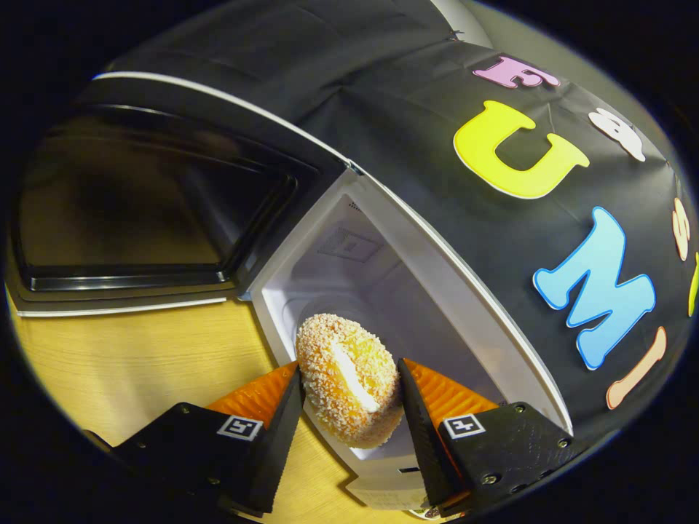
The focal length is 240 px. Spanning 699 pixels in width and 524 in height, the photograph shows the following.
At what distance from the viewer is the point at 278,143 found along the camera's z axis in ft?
0.44

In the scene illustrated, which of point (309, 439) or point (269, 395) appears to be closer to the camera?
point (269, 395)

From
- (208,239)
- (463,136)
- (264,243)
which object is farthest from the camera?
(463,136)

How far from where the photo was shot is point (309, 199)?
0.21m

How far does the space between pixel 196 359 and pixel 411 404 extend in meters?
0.21

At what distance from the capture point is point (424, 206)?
540 millimetres

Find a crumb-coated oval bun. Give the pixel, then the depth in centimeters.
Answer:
[349, 379], 10.4 centimeters

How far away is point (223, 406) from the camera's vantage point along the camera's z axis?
7.2 cm

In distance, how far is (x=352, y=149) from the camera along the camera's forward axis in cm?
64.5

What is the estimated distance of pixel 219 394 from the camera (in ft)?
0.55

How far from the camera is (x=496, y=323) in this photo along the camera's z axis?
0.11 m

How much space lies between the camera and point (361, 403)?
0.09 metres

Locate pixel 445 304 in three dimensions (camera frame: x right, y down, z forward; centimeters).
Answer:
(6.2, 3.1, 13.8)

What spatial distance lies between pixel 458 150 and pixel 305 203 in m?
0.51

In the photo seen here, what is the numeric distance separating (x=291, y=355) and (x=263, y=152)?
0.22m

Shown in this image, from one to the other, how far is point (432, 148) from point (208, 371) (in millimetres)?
703

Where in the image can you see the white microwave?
[386,292]

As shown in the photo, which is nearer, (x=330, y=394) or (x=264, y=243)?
(x=330, y=394)

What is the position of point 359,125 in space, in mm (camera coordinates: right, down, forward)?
(32, -503, 634)
